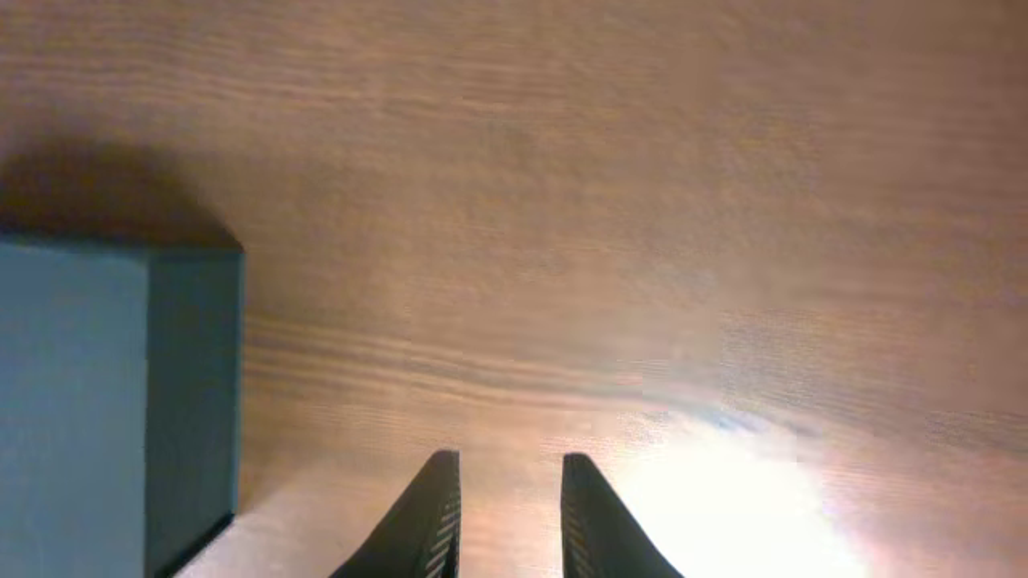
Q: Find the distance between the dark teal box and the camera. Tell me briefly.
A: Maybe 251 millimeters.
